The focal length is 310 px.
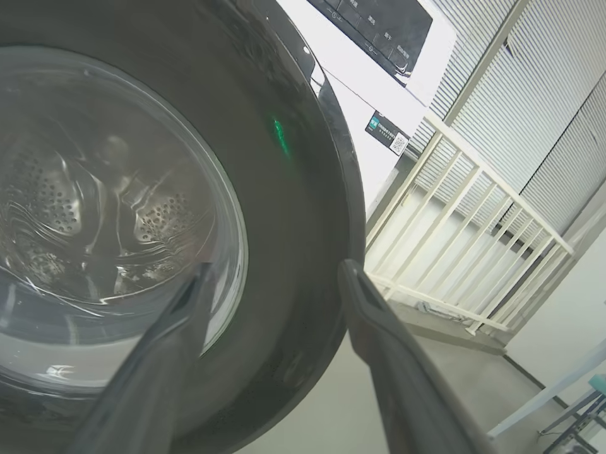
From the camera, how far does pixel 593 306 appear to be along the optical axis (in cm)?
275.8

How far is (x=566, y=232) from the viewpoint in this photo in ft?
9.179

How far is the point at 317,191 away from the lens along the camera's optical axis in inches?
9.70

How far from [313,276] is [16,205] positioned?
1.059ft

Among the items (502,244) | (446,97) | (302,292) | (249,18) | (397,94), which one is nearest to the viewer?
(249,18)

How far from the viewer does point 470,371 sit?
2.147 metres

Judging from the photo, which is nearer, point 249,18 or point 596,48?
point 249,18

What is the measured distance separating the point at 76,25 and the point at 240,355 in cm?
30.8

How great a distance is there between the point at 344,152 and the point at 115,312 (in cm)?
34.5

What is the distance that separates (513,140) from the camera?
2.120m

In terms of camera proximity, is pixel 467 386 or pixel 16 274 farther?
pixel 467 386

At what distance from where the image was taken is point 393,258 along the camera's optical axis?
1991mm

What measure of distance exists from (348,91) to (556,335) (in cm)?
356.3

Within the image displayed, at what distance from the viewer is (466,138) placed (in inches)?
76.99

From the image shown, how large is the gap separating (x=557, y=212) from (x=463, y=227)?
115.5 cm

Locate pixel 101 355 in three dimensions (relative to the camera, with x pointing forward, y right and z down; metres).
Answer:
(0.350, -0.250, 0.160)

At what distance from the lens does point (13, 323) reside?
307 millimetres

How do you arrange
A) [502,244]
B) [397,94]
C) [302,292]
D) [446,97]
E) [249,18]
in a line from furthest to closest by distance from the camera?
[502,244] > [446,97] > [397,94] > [302,292] > [249,18]

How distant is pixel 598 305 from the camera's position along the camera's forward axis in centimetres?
273.8

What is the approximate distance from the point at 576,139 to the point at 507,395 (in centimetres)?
191.3

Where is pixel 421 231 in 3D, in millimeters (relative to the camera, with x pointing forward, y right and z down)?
(1996, 747, 33)

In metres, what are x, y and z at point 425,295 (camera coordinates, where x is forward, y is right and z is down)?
(2.267, 0.886, 0.503)
